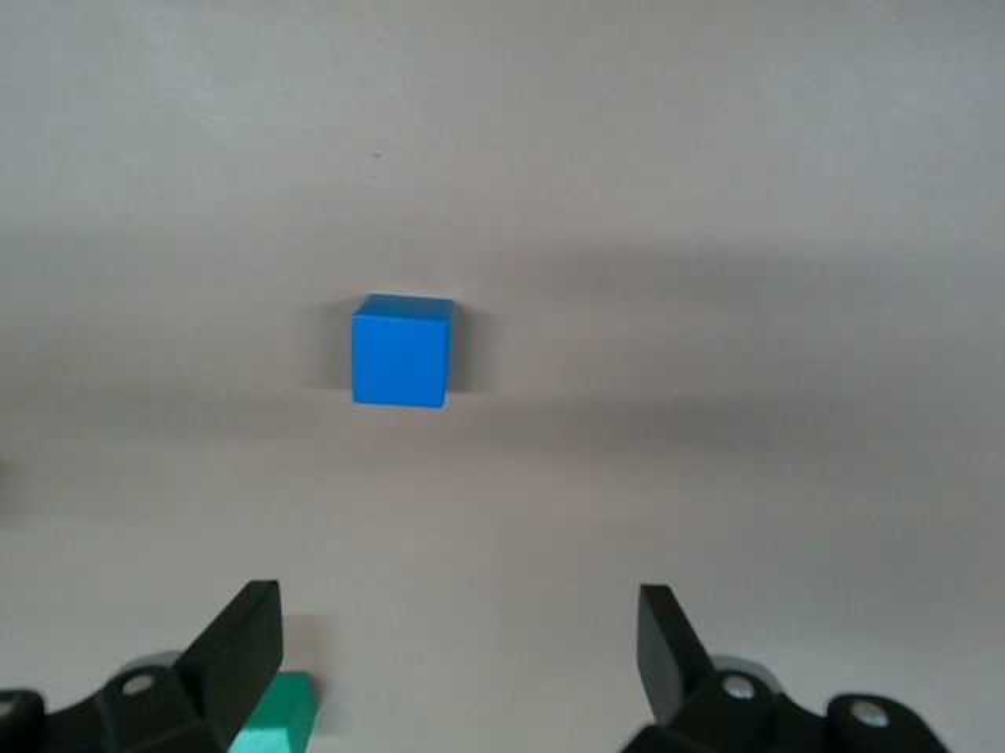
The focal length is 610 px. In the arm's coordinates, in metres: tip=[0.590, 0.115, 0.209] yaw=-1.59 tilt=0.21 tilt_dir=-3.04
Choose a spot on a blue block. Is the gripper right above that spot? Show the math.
Blue block: pixel (399, 330)
Going straight down, the gripper lands at: (475, 363)
Gap right in the image ≈ -0.038 m
Gap up in the image ≈ 0.034 m
Image right, in the arm's axes = (cos(yaw), sin(yaw)) = (cos(-1.59), sin(-1.59)) = (-0.019, -1.000)
Image up, in the arm's axes = (-sin(yaw), cos(yaw)) = (1.000, -0.019)
Move = gap right · image right + gap up · image up = -0.038 · (-0.019, -1.000) + 0.034 · (1.000, -0.019) = (0.035, 0.037) m
Target = tip + move = (0.590, 0.115) + (0.035, 0.037) = (0.625, 0.152) m
Distance to move = √(0.035² + 0.037²) = 0.051 m
Lined up (within 0.02 m)? 0.051 ≥ 0.02, so no
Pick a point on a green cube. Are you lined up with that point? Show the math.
Green cube: pixel (277, 728)
Going straight down, the gripper lands at: (475, 363)
Gap right in the image ≈ -0.140 m
Gap up in the image ≈ -0.244 m
Image right, in the arm's axes = (cos(yaw), sin(yaw)) = (cos(-1.59), sin(-1.59)) = (-0.019, -1.000)
Image up, in the arm's axes = (-sin(yaw), cos(yaw)) = (1.000, -0.019)
Move = gap right · image right + gap up · image up = -0.140 · (-0.019, -1.000) + (-0.244) · (1.000, -0.019) = (-0.241, 0.145) m
Target = tip + move = (0.590, 0.115) + (-0.241, 0.145) = (0.349, 0.260) m
Distance to move = √((-0.241)² + 0.145²) = 0.281 m
Lined up (within 0.02 m)? 0.281 ≥ 0.02, so no
